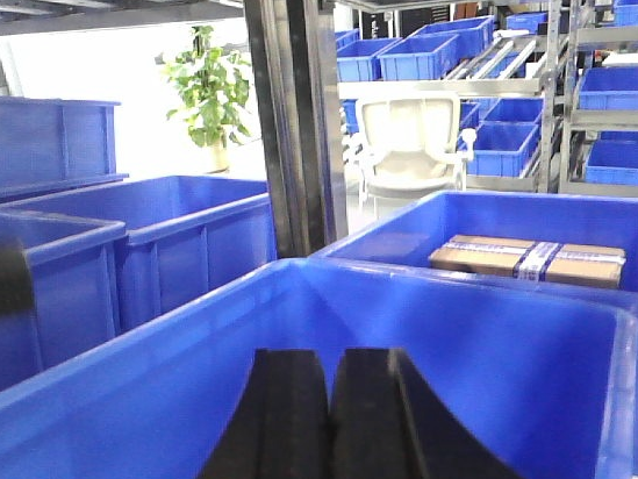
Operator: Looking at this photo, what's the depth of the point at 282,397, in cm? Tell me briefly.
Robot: Along the camera's viewing axis, the point at 282,397 is 10.2 cm out.
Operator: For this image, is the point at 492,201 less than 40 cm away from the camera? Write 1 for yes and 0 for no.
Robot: 0
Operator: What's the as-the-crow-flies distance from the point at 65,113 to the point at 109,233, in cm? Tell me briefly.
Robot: The Euclidean distance from the point at 65,113 to the point at 109,233 measures 58.9 cm.
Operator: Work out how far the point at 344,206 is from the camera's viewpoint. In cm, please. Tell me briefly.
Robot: The range from the camera to the point at 344,206 is 88.1 cm.
